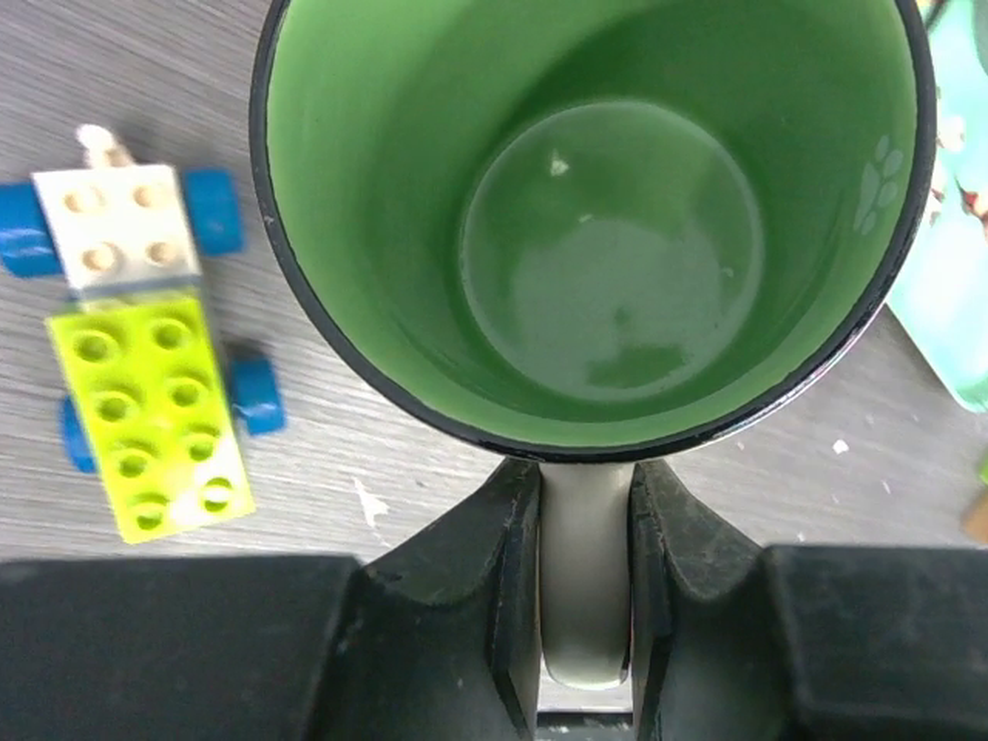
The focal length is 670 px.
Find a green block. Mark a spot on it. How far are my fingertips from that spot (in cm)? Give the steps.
Where the fingertips would meet: at (584, 455), depth: about 14.9 cm
Green block: at (135, 351), depth: about 16.5 cm
Ahead = object depth - fingertip depth = 16.5 - 14.9 = 1.6 cm
Right of the fingertips: about -11.3 cm
Down from the fingertips: about -2.4 cm
Total distance = sqrt(ahead^2 + right^2 + down^2) = sqrt(1.6^2 + (-11.3)^2 + (-2.4)^2) = 11.7 cm
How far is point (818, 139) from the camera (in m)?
0.122
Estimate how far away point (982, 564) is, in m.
0.034
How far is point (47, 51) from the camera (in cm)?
19.1
